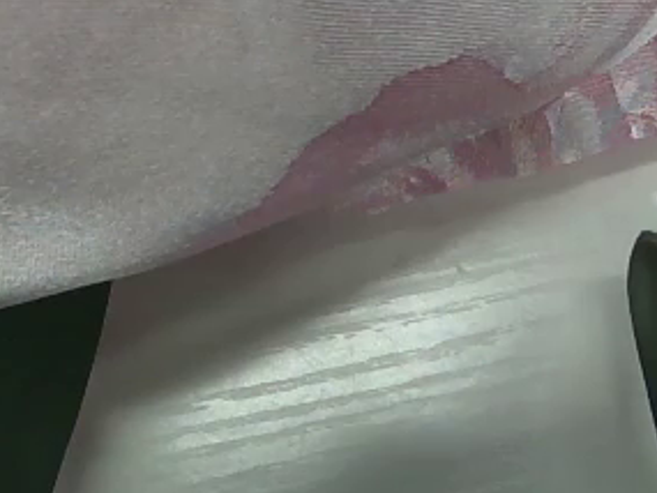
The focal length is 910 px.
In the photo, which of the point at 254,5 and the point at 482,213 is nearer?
the point at 254,5

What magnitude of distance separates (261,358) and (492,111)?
69 mm

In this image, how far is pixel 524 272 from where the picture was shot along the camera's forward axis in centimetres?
16.6

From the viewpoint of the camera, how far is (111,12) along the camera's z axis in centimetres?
7.5

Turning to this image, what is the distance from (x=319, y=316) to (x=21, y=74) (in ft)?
0.319

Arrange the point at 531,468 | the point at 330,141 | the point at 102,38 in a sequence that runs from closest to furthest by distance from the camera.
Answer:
the point at 102,38
the point at 330,141
the point at 531,468

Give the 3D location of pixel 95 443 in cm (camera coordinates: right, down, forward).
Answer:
(-4.0, 3.3, 16.2)

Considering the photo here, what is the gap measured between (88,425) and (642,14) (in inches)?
4.47

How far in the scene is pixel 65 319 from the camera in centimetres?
13.1

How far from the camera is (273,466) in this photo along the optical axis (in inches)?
6.33

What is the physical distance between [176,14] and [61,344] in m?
0.066

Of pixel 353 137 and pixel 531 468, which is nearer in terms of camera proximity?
pixel 353 137

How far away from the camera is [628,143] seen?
160 millimetres

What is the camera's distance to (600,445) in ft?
0.524

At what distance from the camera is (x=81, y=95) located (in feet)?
0.262

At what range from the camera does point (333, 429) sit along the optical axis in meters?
0.162

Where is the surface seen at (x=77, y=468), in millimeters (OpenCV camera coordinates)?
(-43, 37, 162)

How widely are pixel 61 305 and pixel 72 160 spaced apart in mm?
49

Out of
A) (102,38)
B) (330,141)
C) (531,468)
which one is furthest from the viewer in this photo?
(531,468)

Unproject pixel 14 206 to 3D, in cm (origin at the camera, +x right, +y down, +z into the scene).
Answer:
(-2.9, -0.4, 8.6)

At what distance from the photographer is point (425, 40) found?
3.75 inches

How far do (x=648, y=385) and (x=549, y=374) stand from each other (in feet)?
0.094

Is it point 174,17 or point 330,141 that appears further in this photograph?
point 330,141
